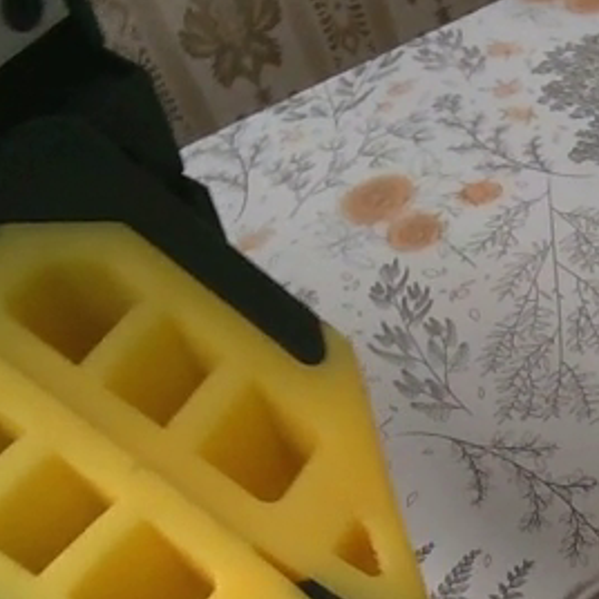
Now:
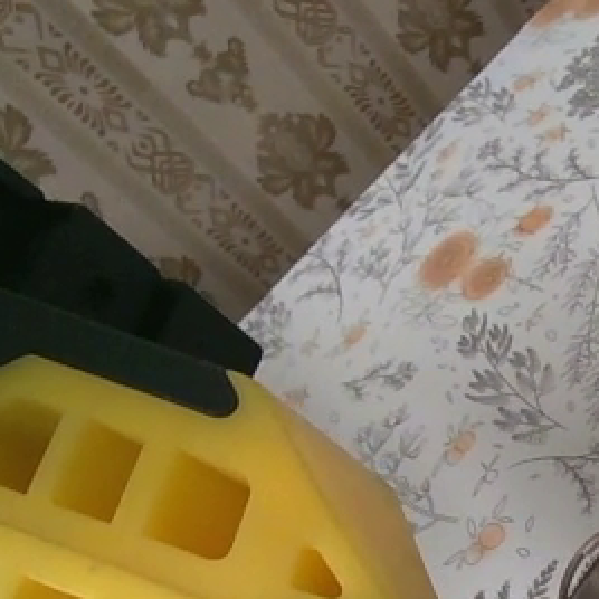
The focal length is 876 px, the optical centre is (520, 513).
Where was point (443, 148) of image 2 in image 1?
[397, 82]
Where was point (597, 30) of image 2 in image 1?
[586, 30]
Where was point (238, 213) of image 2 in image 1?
[145, 60]
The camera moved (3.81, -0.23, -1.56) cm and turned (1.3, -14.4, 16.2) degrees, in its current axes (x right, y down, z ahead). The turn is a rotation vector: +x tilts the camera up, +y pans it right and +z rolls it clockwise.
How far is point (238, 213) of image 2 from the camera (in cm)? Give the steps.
Same point in image 1: (145, 60)
Lens distortion: too large to triangulate
Depth ≈ 62.6 cm
